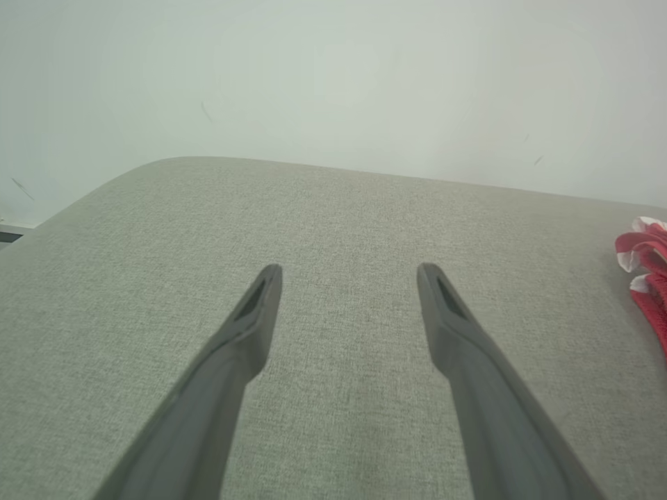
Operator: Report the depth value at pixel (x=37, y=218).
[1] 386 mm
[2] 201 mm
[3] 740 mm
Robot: 3
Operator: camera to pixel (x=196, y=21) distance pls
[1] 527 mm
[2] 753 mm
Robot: 1
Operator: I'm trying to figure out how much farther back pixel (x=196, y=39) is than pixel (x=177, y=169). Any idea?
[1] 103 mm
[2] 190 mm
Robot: 1
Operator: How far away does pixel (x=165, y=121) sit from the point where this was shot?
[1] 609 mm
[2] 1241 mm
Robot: 1
